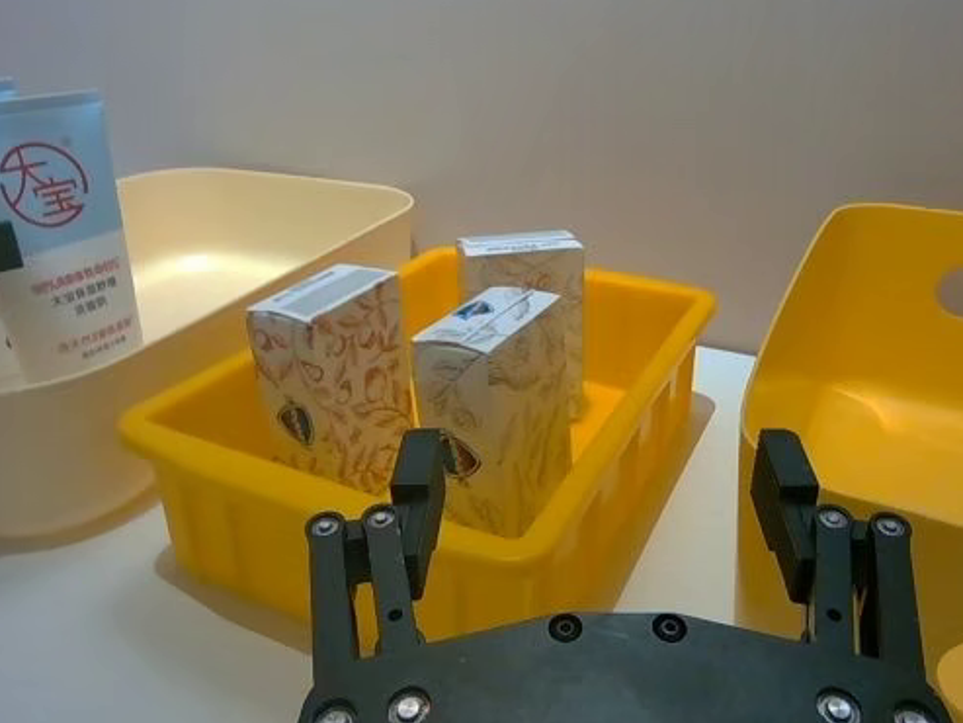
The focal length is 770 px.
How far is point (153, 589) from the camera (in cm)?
30.5
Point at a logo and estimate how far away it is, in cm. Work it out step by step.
Pixel: (45, 184)
Endpoints: (14, 212), (71, 155)
Span in pixels = sqrt((71 - 14)^2 + (212 - 155)^2) = 81 px
Physical span ≈ 3.4 cm
Distance from the camera = focal length * physical span / span in pixels = 770 * 3.4 / 81 = 32.3 cm
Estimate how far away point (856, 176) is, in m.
0.453
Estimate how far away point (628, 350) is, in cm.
44.4
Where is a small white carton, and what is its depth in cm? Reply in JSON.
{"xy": [487, 362], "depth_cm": 27.5}
